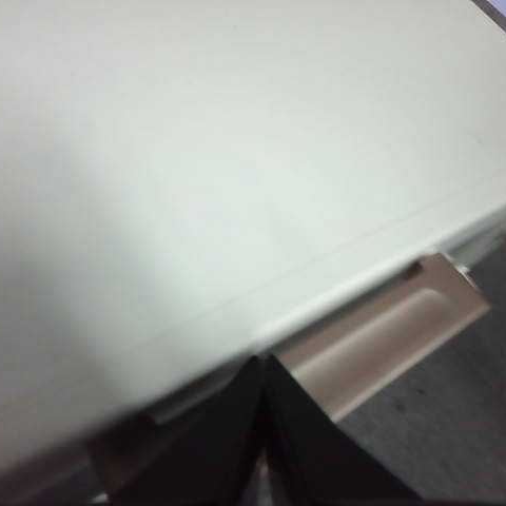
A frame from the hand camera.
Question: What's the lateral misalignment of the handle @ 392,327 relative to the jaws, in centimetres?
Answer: 4.0 cm to the right

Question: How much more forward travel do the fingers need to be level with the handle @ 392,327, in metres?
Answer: Around 0.029 m

